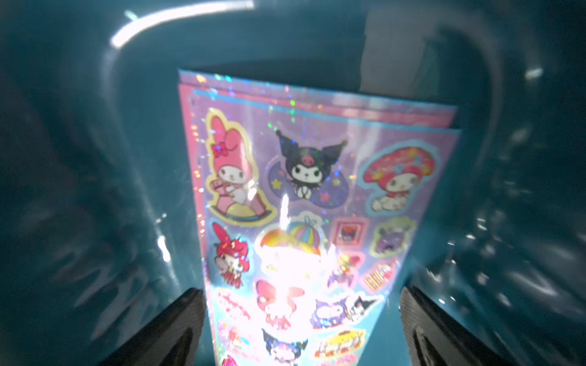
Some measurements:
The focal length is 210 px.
The end effector reaches the sticker sheet located at [314, 186] with its fingertips after moving 5 mm to the right, 53 mm up and 3 mm forward.
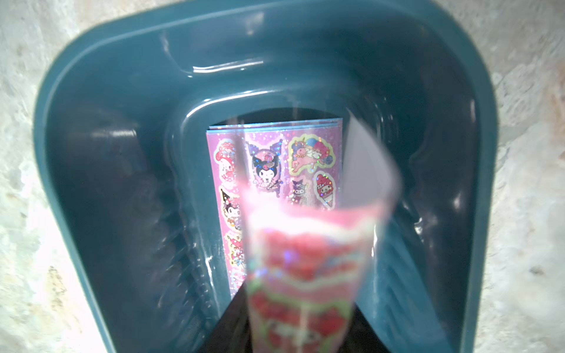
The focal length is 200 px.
The end effector reaches the dark teal storage box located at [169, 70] with its fingertips after moving 55 mm to the left, 87 mm up and 38 mm forward.
